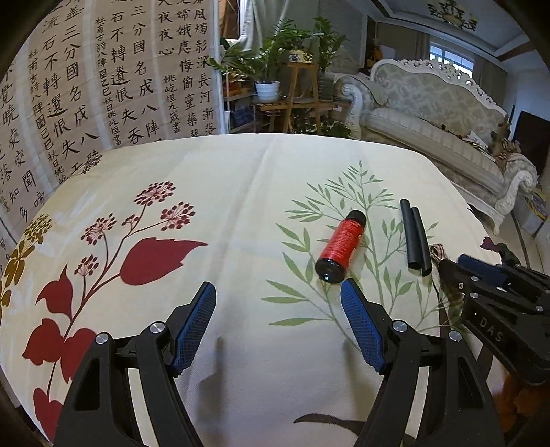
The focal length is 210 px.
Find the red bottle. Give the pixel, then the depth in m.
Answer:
(340, 247), 0.147 m

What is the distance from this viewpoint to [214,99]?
92.5 cm

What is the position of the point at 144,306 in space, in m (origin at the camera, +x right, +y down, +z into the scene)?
(-0.101, 0.057, 0.130)

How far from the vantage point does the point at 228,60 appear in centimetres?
95.1

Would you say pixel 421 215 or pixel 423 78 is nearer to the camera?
pixel 421 215

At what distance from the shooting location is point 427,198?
0.231 m

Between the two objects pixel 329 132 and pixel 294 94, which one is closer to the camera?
pixel 294 94

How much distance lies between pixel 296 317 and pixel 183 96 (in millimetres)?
1064

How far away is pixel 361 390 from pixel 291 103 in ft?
4.460

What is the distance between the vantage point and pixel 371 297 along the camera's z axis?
141mm

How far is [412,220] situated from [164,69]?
1046 mm

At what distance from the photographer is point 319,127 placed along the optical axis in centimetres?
133.5

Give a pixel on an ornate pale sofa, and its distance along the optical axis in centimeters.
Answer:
(429,113), 139.2 centimeters

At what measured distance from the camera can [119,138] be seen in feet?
2.124

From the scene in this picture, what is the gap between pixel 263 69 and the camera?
104.4 centimetres

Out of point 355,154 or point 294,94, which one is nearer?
point 355,154

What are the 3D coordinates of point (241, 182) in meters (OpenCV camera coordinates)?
(-0.043, -0.058, 0.245)

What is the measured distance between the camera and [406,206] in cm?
20.5

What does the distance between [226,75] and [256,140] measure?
1089 mm

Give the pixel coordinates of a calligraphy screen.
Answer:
(103, 85)
